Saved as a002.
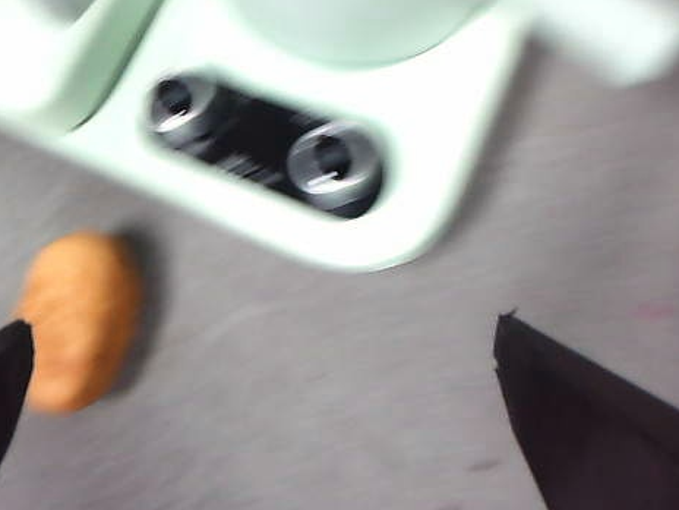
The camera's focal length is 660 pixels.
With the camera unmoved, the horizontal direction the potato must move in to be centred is right.
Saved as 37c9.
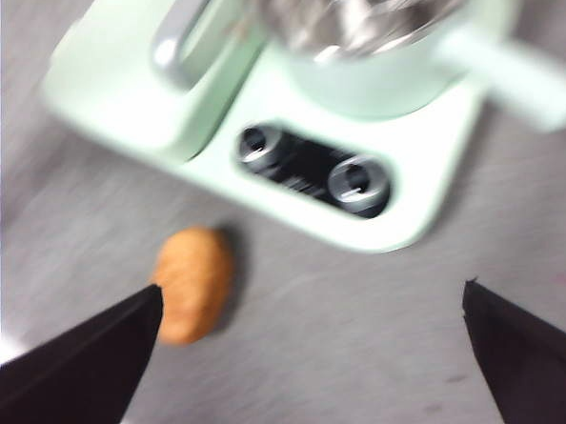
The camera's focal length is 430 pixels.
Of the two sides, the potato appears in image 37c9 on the left.
